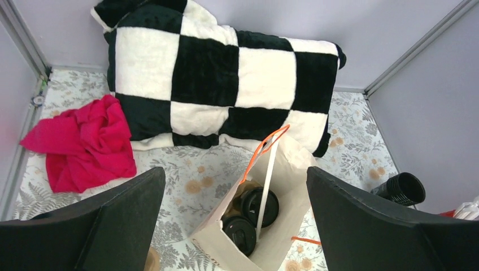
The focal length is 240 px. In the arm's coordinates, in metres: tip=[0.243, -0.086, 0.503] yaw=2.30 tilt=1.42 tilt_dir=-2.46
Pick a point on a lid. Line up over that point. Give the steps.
Lid: at (238, 228)
Going straight down, the gripper lands at: (178, 251)
Gap right in the picture ≈ 0.105 m
Gap up in the picture ≈ 0.034 m
Picture right, in the arm's axes = (cos(yaw), sin(yaw)) = (cos(2.30), sin(2.30)) = (-0.666, 0.746)
Picture up, in the arm's axes = (-sin(yaw), cos(yaw)) = (-0.746, -0.666)
Move = gap right · picture right + gap up · picture up = 0.105 · (-0.666, 0.746) + 0.034 · (-0.746, -0.666) = (-0.095, 0.056) m
Target = tip + move = (0.243, -0.086) + (-0.095, 0.056) = (0.148, -0.030) m
Length of the move = √((-0.095)² + 0.056²) = 0.110 m
Lined up before moving (within 0.02 m)? 0.110 ≥ 0.02, so no
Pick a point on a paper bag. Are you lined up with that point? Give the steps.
Paper bag: at (293, 158)
Going straight down, the gripper lands at: (178, 251)
Gap right in the picture ≈ 0.185 m
Gap up in the picture ≈ 0.152 m
Picture right, in the arm's axes = (cos(yaw), sin(yaw)) = (cos(2.30), sin(2.30)) = (-0.666, 0.746)
Picture up, in the arm's axes = (-sin(yaw), cos(yaw)) = (-0.746, -0.666)
Move = gap right · picture right + gap up · picture up = 0.185 · (-0.666, 0.746) + 0.152 · (-0.746, -0.666) = (-0.237, 0.037) m
Target = tip + move = (0.243, -0.086) + (-0.237, 0.037) = (0.006, -0.049) m
Length of the move = √((-0.237)² + 0.037²) = 0.240 m
Lined up (within 0.02 m)? 0.240 ≥ 0.02, so no
